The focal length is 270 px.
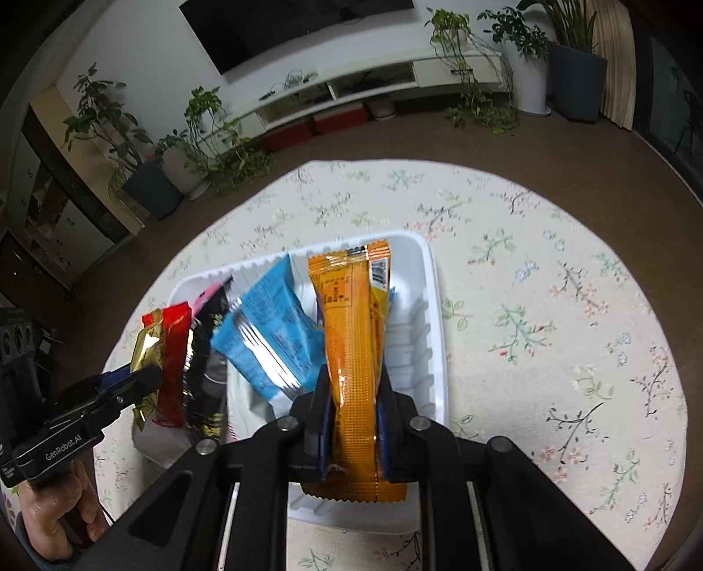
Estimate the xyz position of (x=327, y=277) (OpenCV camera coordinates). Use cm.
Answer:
(-1.2, -1.3, 12.9)

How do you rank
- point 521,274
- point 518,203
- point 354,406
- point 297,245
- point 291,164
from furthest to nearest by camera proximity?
point 291,164 > point 297,245 > point 518,203 > point 521,274 > point 354,406

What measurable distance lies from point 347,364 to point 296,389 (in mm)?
41

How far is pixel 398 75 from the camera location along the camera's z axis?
4.005ft

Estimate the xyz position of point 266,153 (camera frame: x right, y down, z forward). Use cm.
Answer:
(-60.9, -107.5, 163.1)

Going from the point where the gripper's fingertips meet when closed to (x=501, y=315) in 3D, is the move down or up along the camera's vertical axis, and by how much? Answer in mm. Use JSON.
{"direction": "up", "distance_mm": 29}

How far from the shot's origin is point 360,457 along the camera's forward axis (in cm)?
8.1

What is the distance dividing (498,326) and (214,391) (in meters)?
0.20

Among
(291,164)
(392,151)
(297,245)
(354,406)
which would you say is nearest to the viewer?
(354,406)

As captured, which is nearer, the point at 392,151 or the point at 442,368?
the point at 442,368

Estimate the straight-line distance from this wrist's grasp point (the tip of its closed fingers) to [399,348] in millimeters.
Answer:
59

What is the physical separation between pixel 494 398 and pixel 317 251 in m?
0.17

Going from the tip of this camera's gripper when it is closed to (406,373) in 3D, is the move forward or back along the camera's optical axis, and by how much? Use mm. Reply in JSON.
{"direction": "forward", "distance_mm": 38}

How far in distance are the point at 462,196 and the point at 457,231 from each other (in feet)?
0.17

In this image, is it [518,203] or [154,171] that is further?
[154,171]

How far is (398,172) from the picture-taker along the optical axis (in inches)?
11.50

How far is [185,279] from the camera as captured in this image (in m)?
0.27

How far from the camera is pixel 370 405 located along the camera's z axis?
0.09 meters

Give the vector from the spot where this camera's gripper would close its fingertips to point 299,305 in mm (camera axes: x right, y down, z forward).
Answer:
(-31, -36, 23)

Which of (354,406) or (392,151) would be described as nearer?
(354,406)

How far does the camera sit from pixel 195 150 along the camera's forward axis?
1.47m

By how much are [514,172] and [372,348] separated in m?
1.19

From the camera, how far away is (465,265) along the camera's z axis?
19.9 cm

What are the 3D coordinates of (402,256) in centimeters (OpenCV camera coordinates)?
(3.8, -3.7, 19.9)

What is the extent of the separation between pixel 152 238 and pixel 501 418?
250.9 cm

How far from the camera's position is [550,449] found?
112mm

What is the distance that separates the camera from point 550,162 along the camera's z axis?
87.0 centimetres
